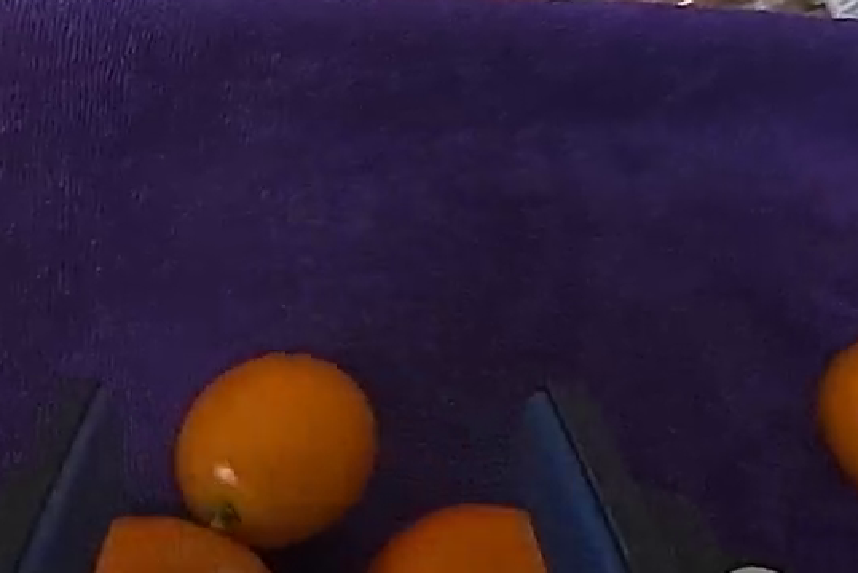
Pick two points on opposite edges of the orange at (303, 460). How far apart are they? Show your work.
Actual size ~ 3.1 cm
Edge pixels: (190, 409), (364, 488)
Size in the image = sqrt((364 - 190)**2 + (488 - 409)**2) = 191 px
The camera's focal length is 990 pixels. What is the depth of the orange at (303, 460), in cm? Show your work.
Depth = focal length * actual size / size in the image = 990 * 3.1 / 191 = 16.1 cm
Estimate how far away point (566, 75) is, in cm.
22.1
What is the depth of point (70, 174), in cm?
19.1
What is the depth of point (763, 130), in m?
0.24
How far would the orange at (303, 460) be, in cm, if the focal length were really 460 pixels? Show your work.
Depth = focal length * actual size / size in the image = 460 * 3.1 / 191 = 7.5 cm
